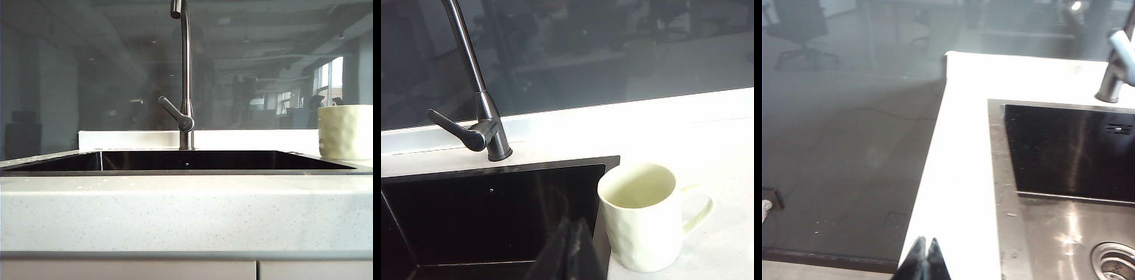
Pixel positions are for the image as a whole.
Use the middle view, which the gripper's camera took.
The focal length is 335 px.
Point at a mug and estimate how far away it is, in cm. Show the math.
Pixel: (646, 225)
Endpoints: (601, 178), (683, 241)
Apparent size = sqrt((683 - 601)^2 + (241 - 178)^2) = 103 px
Real size: about 11.5 cm
Depth = focal length * real size / apparent size = 335 * 11.5 / 103 = 37.4 cm
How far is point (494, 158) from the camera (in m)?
0.678
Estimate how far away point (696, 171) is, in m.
0.530
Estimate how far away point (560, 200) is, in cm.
59.1
